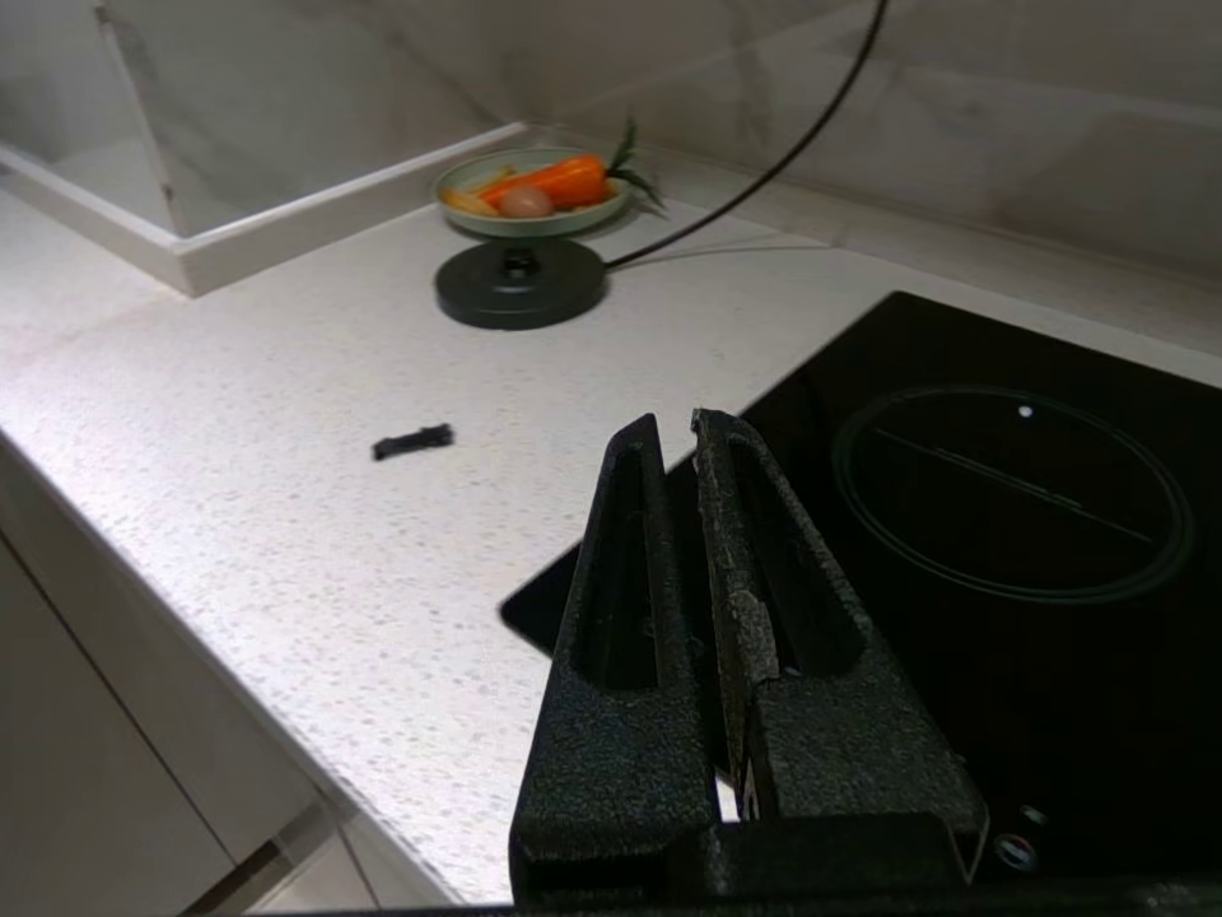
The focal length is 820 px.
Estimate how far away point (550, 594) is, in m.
0.41
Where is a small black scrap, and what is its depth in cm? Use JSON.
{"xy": [433, 437], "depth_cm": 52.2}
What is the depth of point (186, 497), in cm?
48.7
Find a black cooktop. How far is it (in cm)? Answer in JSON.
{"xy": [1077, 511], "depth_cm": 44.6}
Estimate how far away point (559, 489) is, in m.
0.48
